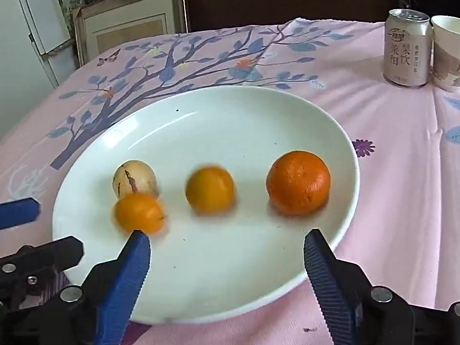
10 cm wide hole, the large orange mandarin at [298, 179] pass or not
yes
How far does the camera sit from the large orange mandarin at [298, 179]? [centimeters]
I'd estimate 20.2 cm.
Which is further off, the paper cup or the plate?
The paper cup lies farther out.
